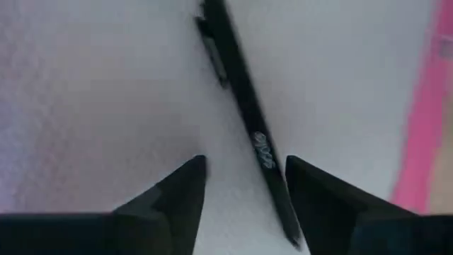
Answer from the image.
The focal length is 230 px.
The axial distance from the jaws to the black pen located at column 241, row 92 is 1.0 centimeters.
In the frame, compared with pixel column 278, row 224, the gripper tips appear higher.
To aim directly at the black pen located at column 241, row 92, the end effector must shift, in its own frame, up.
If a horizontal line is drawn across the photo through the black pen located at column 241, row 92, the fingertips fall below it.
